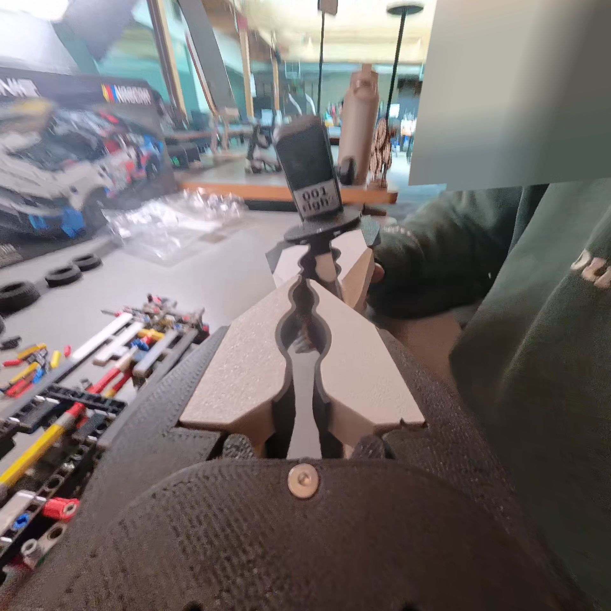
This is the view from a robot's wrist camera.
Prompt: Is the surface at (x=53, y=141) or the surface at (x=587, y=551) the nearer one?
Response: surface at (x=587, y=551)

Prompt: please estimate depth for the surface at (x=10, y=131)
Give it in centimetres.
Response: 38.3

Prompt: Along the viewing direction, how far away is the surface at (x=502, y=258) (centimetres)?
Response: 32.7

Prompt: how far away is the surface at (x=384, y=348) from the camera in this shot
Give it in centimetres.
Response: 8.7

